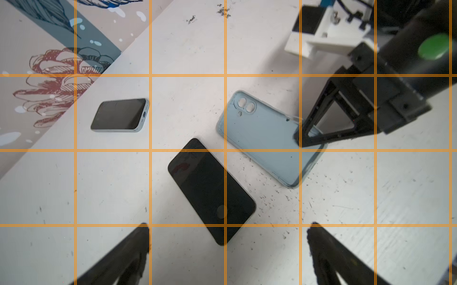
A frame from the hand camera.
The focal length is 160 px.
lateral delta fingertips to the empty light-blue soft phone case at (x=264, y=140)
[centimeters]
5.6 right
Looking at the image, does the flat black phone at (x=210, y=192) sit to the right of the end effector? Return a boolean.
False
